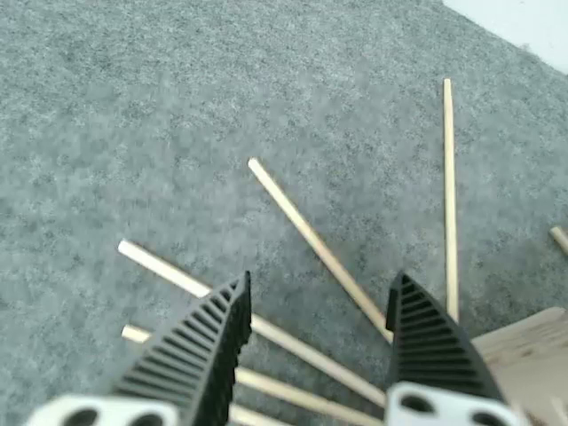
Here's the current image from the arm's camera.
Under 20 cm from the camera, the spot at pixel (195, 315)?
yes
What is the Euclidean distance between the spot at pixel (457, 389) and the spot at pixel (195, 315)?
6.6 cm
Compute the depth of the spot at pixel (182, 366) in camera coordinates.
Maybe 8.7 cm.
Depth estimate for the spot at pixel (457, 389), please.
The depth is 9.1 cm.
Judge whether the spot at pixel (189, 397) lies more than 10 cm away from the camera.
no
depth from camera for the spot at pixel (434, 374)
That's 9.6 cm.
